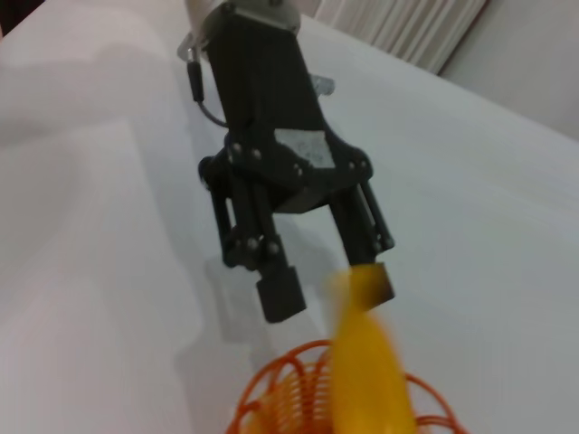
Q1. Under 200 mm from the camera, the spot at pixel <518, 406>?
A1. no

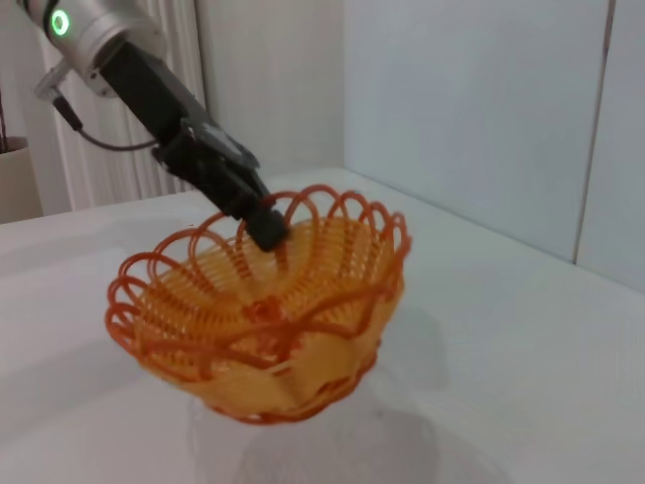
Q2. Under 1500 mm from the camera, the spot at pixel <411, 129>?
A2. yes

